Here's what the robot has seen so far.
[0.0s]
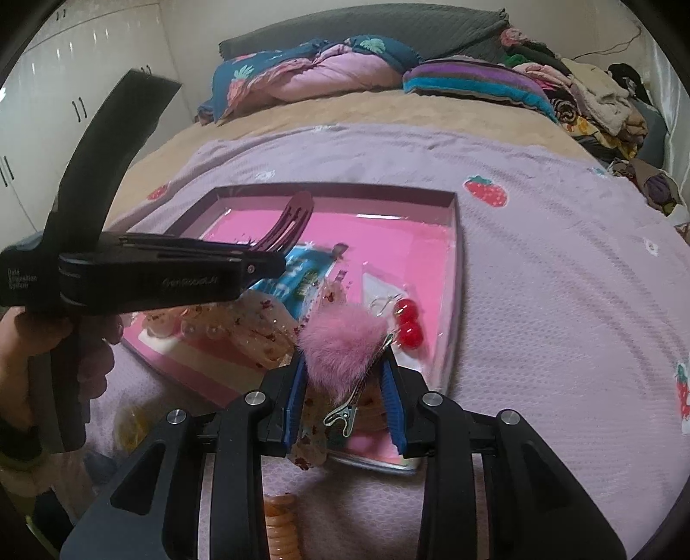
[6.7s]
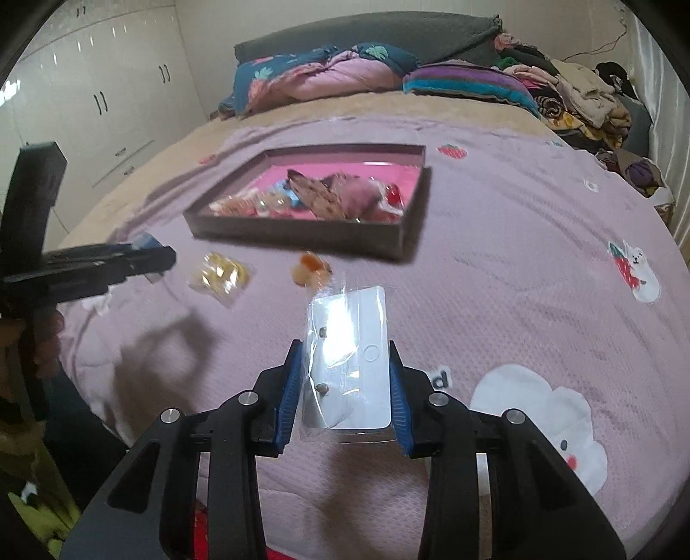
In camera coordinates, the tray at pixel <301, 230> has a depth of 10 in.
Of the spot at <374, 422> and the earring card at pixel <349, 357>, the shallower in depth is the spot at <374, 422>.
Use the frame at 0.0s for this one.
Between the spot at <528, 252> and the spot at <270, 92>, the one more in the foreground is the spot at <528, 252>.
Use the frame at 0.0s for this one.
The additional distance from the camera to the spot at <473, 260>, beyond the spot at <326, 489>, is 4 in.
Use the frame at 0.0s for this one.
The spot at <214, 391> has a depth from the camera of 6 in.
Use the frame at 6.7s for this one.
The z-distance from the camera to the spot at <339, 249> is 10 in.
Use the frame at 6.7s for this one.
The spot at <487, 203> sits 11 in from the camera.
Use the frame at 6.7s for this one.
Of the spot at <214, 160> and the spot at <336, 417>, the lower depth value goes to the spot at <336, 417>.
